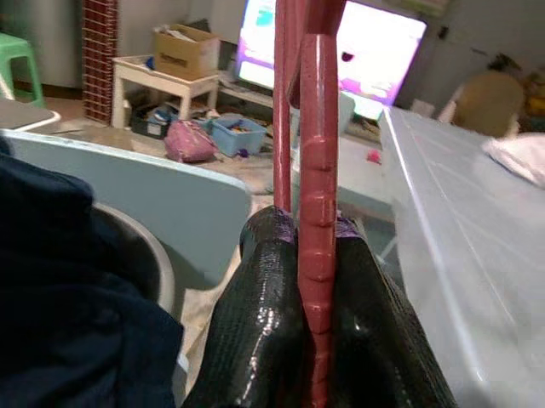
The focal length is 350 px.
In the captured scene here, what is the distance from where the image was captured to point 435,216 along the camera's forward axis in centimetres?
26.7

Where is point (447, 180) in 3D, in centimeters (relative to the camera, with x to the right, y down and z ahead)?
(18.6, -2.3, 36.6)

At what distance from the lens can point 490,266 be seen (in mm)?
214

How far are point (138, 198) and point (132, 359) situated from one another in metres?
0.242

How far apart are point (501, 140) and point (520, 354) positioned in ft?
1.687

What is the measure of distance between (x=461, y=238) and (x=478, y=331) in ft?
0.321

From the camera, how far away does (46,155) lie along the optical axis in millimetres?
416

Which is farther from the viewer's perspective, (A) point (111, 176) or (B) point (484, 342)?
(A) point (111, 176)

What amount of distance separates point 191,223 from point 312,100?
0.413 metres

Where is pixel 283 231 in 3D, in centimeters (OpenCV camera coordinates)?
(0.2, 0.7, 7.4)

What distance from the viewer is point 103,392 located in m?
0.220

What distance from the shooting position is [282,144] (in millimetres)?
106

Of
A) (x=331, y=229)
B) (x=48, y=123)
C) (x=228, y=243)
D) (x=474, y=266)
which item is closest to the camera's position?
(x=331, y=229)

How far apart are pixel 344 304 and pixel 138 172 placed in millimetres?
418

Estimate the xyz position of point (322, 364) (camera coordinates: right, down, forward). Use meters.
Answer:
(0.009, 0.030, 0.062)

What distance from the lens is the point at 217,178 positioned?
0.440 metres

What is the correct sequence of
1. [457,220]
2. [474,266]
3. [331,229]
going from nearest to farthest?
1. [331,229]
2. [474,266]
3. [457,220]

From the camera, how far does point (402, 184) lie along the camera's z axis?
1.252ft

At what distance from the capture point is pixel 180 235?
0.462 meters

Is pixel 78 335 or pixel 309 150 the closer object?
pixel 309 150

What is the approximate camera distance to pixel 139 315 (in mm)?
255

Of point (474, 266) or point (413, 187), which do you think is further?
point (413, 187)
